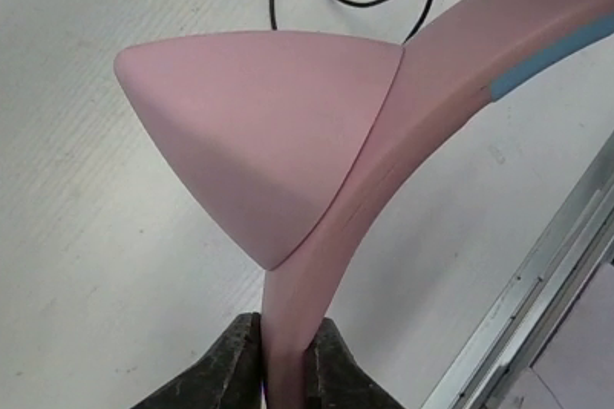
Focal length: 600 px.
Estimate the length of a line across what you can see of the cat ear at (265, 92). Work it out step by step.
Actual span ≈ 3.9 cm
Edges: (180, 178), (323, 35)
Span in the image = √((323 - 180)² + (178 - 35)²) = 202 px
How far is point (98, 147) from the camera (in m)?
0.312
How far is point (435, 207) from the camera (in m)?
0.365
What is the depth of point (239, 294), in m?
0.337
